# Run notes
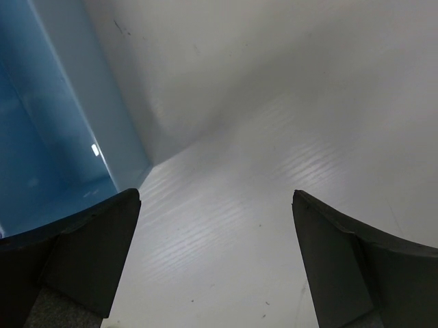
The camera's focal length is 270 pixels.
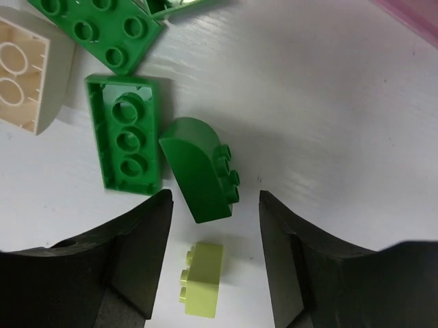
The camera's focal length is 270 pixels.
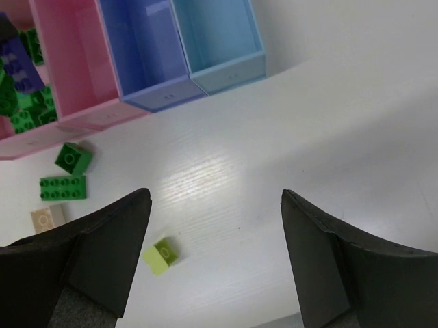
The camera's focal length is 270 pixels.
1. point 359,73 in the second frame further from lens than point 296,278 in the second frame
yes
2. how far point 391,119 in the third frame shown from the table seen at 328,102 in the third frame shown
approximately 6.8 centimetres
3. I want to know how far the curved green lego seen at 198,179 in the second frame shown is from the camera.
approximately 12.4 centimetres
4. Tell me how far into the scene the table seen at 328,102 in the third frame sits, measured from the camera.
approximately 30.0 centimetres
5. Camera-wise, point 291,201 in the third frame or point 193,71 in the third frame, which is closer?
point 291,201 in the third frame
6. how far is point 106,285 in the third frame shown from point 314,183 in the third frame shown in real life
approximately 25.3 centimetres
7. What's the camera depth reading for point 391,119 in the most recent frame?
approximately 28.8 centimetres
